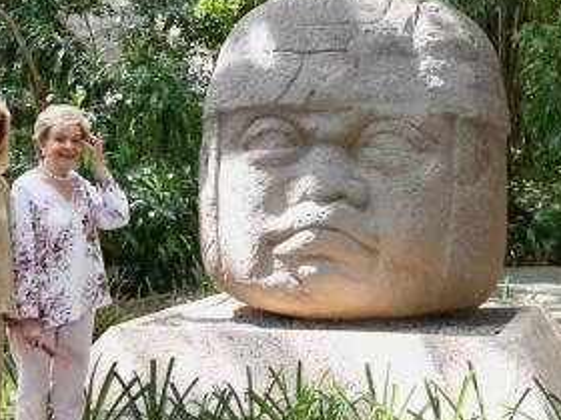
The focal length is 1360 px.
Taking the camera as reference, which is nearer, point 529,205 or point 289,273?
point 289,273

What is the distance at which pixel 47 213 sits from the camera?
15.8 feet

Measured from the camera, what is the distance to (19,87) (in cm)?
1132

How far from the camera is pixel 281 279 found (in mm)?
6057

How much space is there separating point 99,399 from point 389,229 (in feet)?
4.61

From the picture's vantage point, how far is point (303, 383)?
558cm

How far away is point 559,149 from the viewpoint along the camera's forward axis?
10.3 metres

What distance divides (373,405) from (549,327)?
1.71m

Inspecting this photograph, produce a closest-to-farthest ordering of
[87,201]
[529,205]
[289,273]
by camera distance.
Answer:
[87,201] → [289,273] → [529,205]

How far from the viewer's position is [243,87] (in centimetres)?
617

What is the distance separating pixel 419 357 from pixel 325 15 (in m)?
1.62

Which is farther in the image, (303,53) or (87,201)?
(303,53)

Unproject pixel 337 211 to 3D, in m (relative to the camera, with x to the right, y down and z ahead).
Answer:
(0.25, 0.00, 5.94)

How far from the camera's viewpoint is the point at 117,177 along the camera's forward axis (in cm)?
1074

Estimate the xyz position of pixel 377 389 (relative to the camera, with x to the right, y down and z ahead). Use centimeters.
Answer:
(41, 75, 572)

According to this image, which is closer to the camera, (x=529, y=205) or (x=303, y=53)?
(x=303, y=53)

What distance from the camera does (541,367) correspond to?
5.81m

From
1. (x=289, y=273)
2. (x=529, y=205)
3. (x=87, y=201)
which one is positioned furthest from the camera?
(x=529, y=205)

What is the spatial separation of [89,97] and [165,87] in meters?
1.00

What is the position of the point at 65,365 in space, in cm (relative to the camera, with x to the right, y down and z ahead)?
(-74, 53, 488)

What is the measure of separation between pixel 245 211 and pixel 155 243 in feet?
15.3

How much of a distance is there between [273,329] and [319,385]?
0.47m

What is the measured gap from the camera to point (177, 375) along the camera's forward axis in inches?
238
